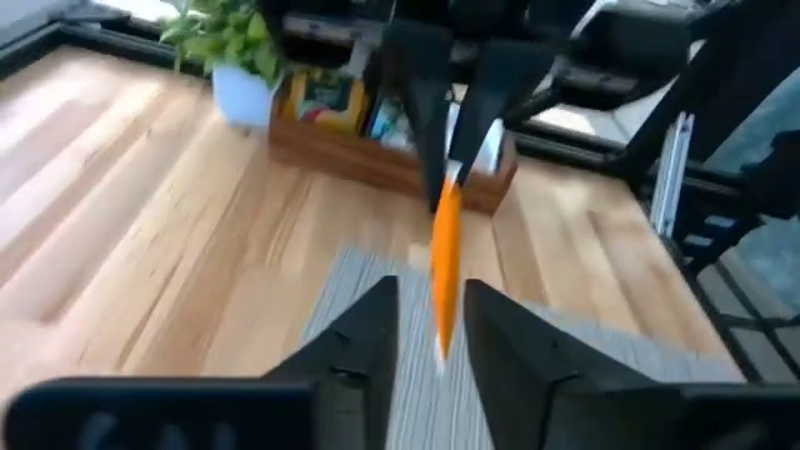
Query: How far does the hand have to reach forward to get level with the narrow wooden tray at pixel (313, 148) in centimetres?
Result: 30.2
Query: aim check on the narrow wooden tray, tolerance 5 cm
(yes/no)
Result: No.
